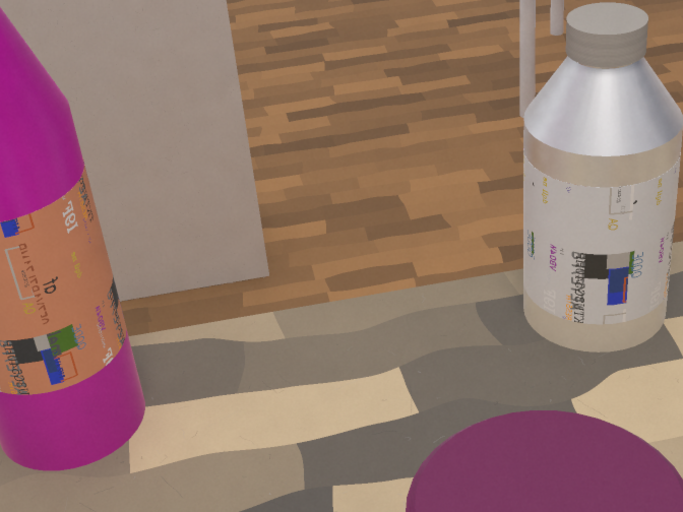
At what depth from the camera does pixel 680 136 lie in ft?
1.410

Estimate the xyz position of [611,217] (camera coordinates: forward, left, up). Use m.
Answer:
(0.432, -0.104, 0.015)

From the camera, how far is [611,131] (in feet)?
1.365

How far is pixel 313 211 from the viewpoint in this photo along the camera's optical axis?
1.914 metres

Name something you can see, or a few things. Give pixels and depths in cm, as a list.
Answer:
- bottle [600,187]: 42.4 cm

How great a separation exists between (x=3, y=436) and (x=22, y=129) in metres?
0.137

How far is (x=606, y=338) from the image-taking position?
1.528ft

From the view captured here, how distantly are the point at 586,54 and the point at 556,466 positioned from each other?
0.746ft

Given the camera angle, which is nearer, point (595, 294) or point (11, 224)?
point (11, 224)

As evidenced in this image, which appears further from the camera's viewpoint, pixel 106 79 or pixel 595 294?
pixel 106 79

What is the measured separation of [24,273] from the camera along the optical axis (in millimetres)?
390

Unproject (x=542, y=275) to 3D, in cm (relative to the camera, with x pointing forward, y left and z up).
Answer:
(46.4, -8.3, -0.8)

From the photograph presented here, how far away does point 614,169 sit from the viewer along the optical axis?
419 mm

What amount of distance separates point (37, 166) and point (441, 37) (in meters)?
2.153

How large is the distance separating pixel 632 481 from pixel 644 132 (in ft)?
0.737

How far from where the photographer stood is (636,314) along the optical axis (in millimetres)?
461

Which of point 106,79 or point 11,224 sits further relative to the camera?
point 106,79

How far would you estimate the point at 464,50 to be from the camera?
94.09 inches
